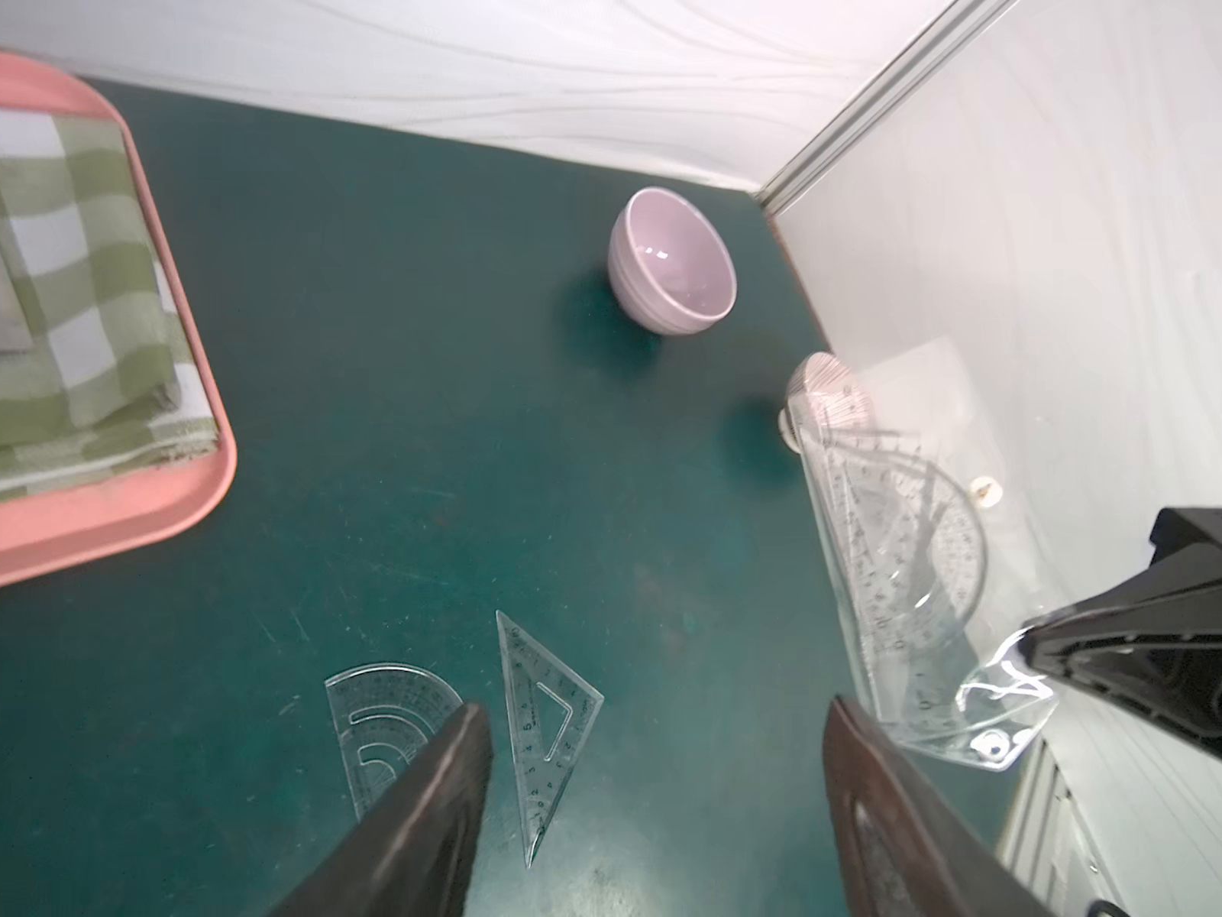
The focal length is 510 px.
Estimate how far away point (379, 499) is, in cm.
27.6
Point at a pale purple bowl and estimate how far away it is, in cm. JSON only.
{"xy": [672, 265], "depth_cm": 45.1}
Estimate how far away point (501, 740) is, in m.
0.27
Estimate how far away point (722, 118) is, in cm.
52.8
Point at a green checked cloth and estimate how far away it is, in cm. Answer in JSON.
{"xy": [63, 263], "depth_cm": 21.6}
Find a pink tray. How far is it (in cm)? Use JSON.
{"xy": [192, 507], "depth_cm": 22.0}
